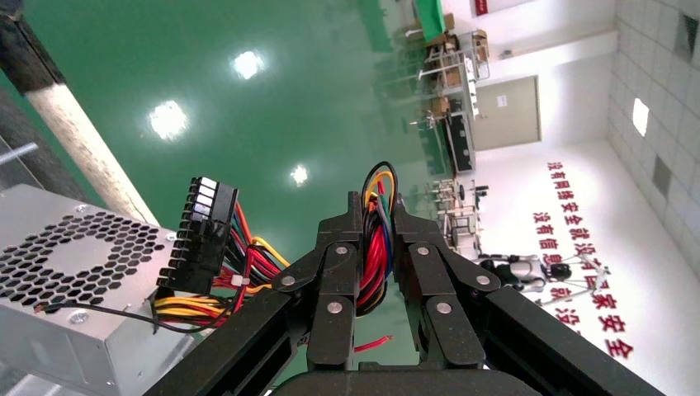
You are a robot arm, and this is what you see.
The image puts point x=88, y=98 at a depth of 111.7 cm.
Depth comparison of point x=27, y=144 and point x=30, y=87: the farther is point x=27, y=144.
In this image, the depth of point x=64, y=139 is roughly 29.0 cm.
